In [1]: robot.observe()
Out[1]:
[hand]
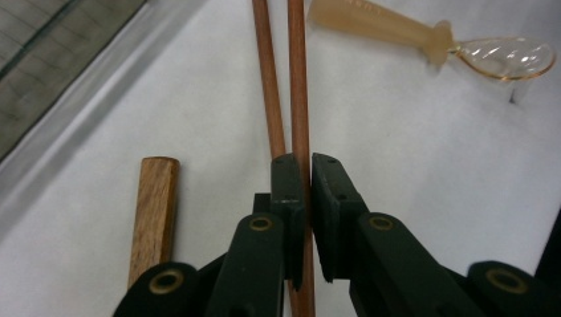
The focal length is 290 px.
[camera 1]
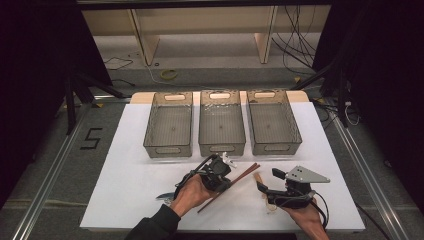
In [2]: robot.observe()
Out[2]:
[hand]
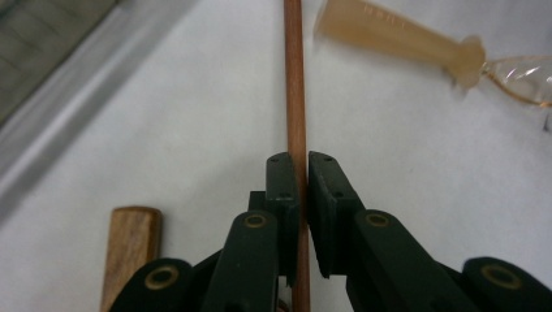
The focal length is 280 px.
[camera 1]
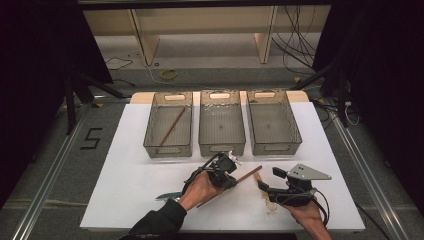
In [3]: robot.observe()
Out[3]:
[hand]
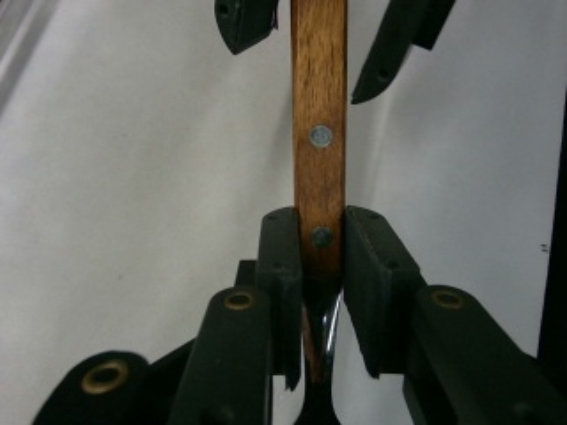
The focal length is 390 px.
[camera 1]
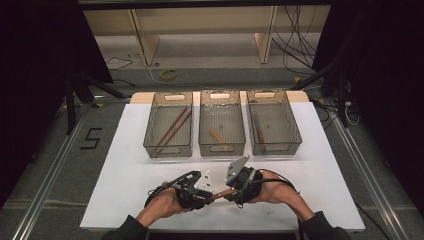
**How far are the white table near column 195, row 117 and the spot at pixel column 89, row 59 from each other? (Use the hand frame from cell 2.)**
roughly 5.1 centimetres

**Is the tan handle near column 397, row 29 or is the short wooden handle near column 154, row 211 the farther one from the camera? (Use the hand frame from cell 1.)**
the tan handle

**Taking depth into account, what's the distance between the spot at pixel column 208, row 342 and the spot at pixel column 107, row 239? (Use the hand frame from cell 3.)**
roughly 10.2 centimetres

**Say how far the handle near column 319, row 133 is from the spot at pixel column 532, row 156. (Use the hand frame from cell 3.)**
roughly 10.0 centimetres

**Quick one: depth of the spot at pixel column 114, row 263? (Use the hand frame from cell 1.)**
roughly 12.7 centimetres

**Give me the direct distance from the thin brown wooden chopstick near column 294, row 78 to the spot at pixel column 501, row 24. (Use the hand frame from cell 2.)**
roughly 12.7 centimetres

